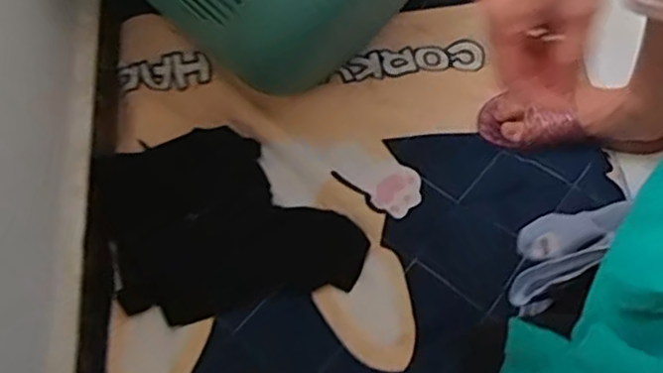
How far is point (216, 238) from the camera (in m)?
0.725
